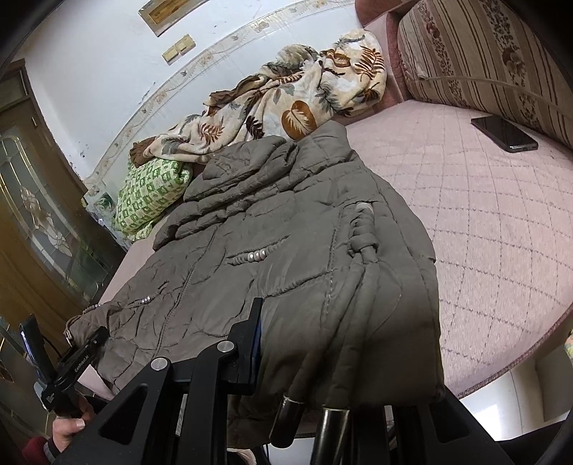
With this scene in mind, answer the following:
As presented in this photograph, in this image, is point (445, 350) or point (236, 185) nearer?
point (445, 350)

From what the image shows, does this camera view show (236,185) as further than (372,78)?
No

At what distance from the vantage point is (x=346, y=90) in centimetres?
53.5

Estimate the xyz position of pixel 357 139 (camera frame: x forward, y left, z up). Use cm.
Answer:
(44.5, -17.4, 24.8)

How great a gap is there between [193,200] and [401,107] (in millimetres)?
656

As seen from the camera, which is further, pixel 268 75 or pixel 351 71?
pixel 268 75

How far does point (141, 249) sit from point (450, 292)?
0.94 meters

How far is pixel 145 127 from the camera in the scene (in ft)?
2.95

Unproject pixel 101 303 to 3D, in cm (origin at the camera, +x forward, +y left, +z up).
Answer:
(63.7, 72.5, -22.6)

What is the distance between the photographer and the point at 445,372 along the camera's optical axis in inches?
3.98

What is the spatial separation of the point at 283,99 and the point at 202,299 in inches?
26.54

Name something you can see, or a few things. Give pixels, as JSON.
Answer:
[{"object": "black phone", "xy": [505, 134]}, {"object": "striped sofa cushion", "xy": [483, 60]}, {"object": "jacket", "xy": [286, 250]}]

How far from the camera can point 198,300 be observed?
0.23 meters

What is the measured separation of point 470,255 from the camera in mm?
135

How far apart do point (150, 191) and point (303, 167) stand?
685 millimetres

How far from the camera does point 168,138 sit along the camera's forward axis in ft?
2.33

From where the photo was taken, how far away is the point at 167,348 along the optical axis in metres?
0.20

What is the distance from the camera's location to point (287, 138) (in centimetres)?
65.0
